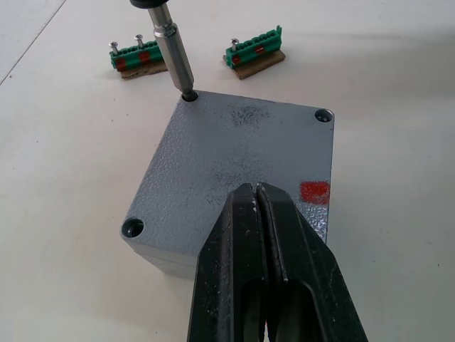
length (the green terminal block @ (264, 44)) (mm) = 46
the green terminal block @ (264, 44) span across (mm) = 14
